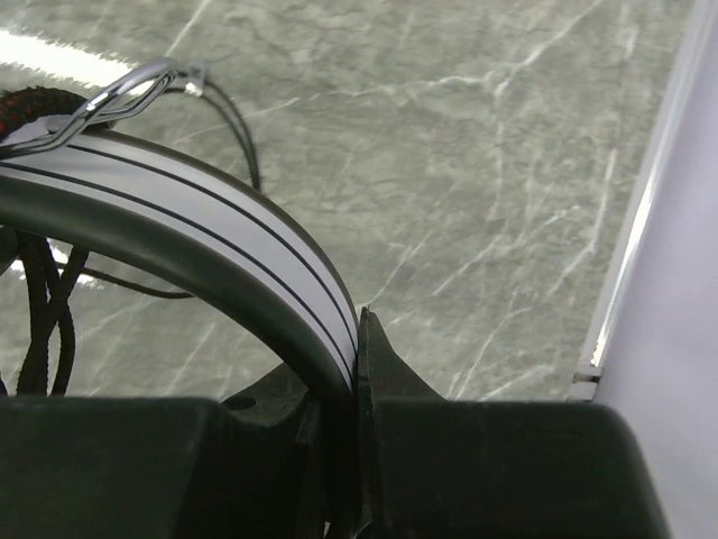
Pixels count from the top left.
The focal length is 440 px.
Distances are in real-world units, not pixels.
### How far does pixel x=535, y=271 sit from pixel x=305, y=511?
Around 39.6 cm.

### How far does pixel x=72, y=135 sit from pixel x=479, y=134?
Around 34.4 cm.

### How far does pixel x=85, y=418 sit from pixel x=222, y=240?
Around 5.0 cm.

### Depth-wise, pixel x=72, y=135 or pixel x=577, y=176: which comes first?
Pixel x=72, y=135.

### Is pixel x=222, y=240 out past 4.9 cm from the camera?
Yes.

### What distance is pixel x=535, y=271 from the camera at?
Around 42.4 cm.

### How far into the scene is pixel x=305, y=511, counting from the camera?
Around 6.9 cm.

